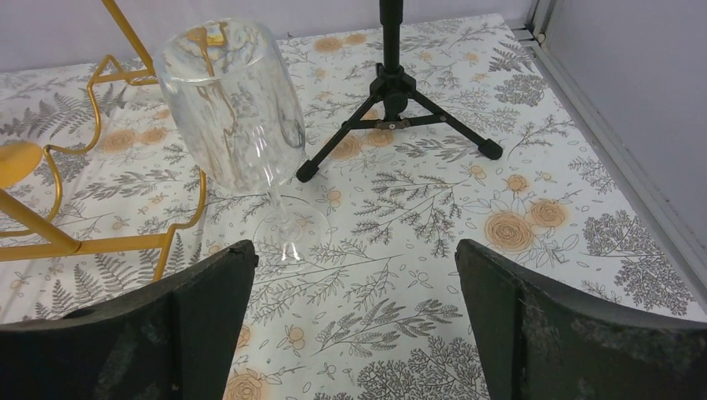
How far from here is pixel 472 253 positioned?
131 millimetres

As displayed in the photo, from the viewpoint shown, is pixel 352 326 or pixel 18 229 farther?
pixel 18 229

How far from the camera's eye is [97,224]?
0.341 meters

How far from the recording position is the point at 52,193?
371 mm

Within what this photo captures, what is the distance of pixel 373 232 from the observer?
314 mm

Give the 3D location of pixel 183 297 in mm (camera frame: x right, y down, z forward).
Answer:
(-43, 23, 89)

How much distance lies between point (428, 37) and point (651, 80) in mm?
262

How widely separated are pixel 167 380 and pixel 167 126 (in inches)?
15.96

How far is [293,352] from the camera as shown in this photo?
0.258 metres

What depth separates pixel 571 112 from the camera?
0.389m

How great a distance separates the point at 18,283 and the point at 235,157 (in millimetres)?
272

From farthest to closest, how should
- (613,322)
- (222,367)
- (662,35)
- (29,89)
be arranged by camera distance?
(29,89) → (662,35) → (222,367) → (613,322)

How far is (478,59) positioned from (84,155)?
0.482 meters

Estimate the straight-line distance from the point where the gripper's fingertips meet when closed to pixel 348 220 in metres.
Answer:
0.174

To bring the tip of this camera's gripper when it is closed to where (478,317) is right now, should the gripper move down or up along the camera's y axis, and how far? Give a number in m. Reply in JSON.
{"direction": "down", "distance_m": 0.021}

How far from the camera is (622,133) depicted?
382 mm

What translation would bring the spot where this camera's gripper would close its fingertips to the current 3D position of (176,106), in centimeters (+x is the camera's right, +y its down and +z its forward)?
(-8.5, -6.5, 2.0)

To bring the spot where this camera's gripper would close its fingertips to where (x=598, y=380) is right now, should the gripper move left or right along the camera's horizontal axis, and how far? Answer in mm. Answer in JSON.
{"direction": "right", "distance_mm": 43}

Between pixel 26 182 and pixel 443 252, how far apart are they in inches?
17.30

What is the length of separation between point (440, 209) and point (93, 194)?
0.347m

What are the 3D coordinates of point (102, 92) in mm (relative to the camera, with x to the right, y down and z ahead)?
(-338, -149, 475)

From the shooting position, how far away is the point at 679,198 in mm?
334

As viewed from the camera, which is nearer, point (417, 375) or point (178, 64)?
point (178, 64)

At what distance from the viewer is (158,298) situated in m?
0.085

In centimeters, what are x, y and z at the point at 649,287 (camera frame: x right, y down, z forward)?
(21.9, 6.3, 26.7)

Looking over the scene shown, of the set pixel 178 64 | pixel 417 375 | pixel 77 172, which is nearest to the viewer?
pixel 178 64
